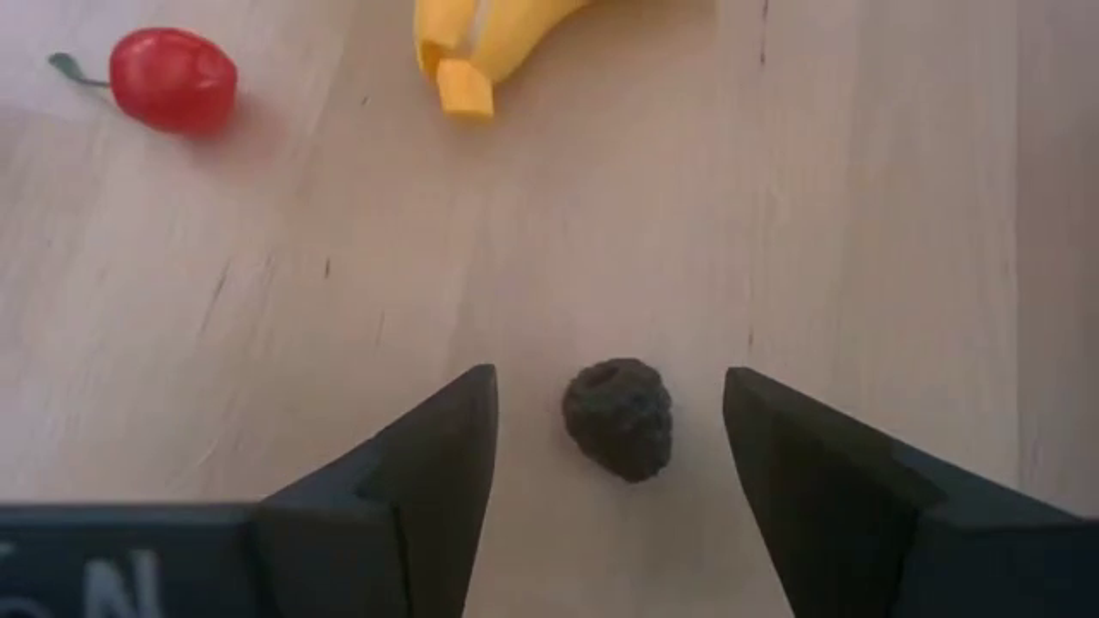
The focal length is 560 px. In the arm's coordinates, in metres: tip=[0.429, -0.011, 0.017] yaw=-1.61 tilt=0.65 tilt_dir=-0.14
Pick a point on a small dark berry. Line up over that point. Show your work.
Small dark berry: pixel (620, 418)
Spot straight below the gripper: (594, 407)
Error right in the picture: about 0.005 m
Error up in the picture: about -0.002 m
Picture right, in the arm's axes = (cos(yaw), sin(yaw)) = (cos(-1.61), sin(-1.61)) = (-0.039, -0.999)
Picture up, in the arm's axes = (-sin(yaw), cos(yaw)) = (0.999, -0.039)
Move = error right * picture right + error up * picture up = 0.005 * (-0.039, -0.999) + (-0.002) * (0.999, -0.039) = (-0.002, -0.005) m
New position = tip + move = (0.429, -0.011) + (-0.002, -0.005) = (0.427, -0.016) m
Length of the move = sqrt((-0.002)^2 + (-0.005)^2) = 0.005 m
Already lined up (within 0.02 m)? 0.005 < 0.02, so yes
